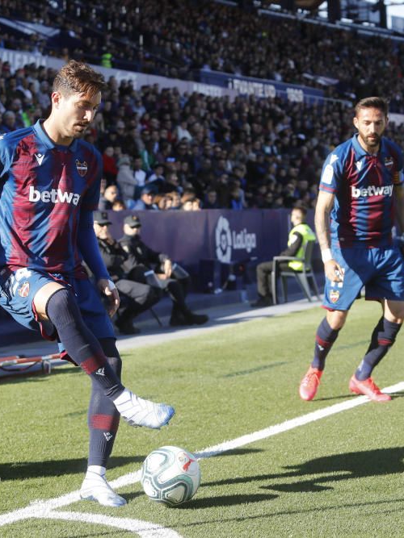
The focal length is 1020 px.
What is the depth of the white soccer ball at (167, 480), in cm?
480.1
